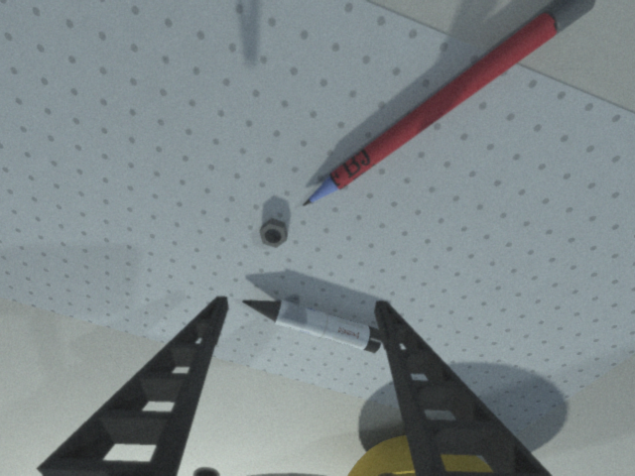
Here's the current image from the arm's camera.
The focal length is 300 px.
Given the spot at pixel (190, 459) and the pen near (457, 91), return the one farther from the camera.
spot at pixel (190, 459)

Where along the depth axis is the marker near (318, 323), counting from the camera? I need it in cm. Round it.
17

Pick the farther one: the nut near (270, 238) or the spot at pixel (433, 47).
nut near (270, 238)

Does the spot at pixel (326, 104) or the spot at pixel (104, 281) sit farther from the camera?
spot at pixel (104, 281)

What is the direct line distance between the pen near (457, 91) and the marker near (318, 323)? I need it in cm. Round it.
13

Taking depth into account, what's the distance between the spot at pixel (104, 281) and the nut near (270, 238)? I need it in cm. Round it.
12

What's the distance between the spot at pixel (326, 104) and the spot at pixel (190, 459)? I need it in cm. Round it.
36

Between the spot at pixel (219, 157) and the spot at pixel (433, 47), what's the distance? I need it in cm. Round it.
10

